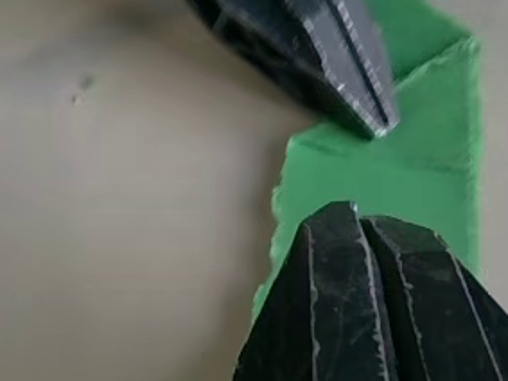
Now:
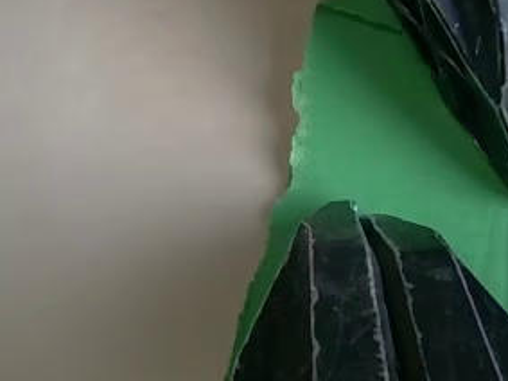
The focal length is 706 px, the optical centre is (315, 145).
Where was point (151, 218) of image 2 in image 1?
[157, 312]
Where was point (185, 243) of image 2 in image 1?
[185, 333]
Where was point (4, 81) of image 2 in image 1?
[34, 198]
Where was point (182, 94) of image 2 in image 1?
[182, 207]
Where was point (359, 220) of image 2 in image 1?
on the gripper
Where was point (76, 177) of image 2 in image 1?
[94, 278]
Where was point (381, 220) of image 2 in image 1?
on the gripper
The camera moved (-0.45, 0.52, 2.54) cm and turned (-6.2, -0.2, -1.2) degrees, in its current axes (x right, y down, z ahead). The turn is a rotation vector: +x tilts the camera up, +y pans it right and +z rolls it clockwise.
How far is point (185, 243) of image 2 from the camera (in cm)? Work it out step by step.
Match in image 1: (185, 333)
Lens distortion: small
With the camera's turn undone = (185, 333) rotated by (6.2, 0.2, 1.2) degrees = (187, 250)
Shift in y = 250 - 243 = 7 px, too small to triangulate
Depth ≈ 10.8 cm
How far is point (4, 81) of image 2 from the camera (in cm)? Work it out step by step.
Match in image 1: (34, 198)
Lens distortion: small
With the camera's turn undone = (34, 198) rotated by (6.2, 0.2, 1.2) degrees = (37, 116)
Shift in y = 116 - 81 = 35 px
Pixels from centre = 116 - 145 = -29 px
Depth = (focal length × move down - pixels from centre × move ahead) / shift = (706 × 0.52 - (-29) × 2.54) / 35 = (367.12 - (-73.66)) / 35 = 440.78 / 35 = 12.6 cm
